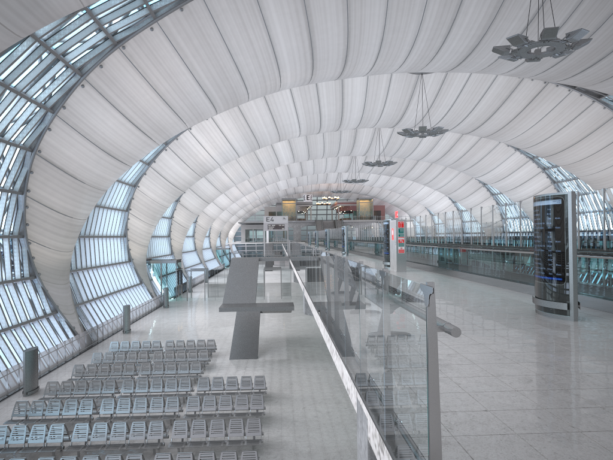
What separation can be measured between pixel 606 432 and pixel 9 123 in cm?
2514

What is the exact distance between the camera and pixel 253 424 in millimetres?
15953

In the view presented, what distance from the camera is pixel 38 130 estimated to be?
2565 cm

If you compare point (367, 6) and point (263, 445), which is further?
point (367, 6)

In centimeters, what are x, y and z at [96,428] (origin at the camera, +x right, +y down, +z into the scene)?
(-620, 586, 1567)

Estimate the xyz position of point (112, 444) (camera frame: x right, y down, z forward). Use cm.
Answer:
(-552, 611, 1512)

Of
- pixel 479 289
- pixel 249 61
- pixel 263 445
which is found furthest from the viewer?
pixel 249 61

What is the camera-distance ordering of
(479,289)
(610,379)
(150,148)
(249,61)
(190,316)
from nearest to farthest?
(610,379), (479,289), (249,61), (150,148), (190,316)

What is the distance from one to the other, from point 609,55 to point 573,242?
28500mm

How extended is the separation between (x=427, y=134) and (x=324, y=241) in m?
23.5

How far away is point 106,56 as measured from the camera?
24531 millimetres

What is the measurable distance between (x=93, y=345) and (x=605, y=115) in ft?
143

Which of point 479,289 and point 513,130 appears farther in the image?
point 513,130

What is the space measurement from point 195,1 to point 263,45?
449cm

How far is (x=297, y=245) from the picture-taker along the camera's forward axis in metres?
18.5

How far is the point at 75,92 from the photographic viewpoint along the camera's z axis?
25.4m

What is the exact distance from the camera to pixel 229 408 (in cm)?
1788

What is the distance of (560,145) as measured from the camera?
162 feet

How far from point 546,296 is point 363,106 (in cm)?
4002

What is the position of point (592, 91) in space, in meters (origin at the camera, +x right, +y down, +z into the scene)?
(23.30, -11.30, 43.28)

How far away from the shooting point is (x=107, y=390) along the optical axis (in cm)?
2004

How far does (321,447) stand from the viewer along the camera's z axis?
15.8 m

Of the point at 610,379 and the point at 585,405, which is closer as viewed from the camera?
the point at 585,405
